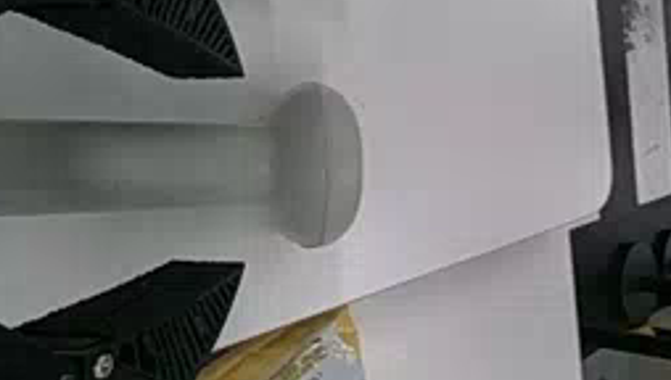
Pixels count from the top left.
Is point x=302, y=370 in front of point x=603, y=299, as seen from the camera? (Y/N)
Y
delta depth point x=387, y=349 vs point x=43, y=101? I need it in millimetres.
138 mm
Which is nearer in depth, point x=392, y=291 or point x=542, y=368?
Point x=392, y=291
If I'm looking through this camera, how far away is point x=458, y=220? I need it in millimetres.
363 mm
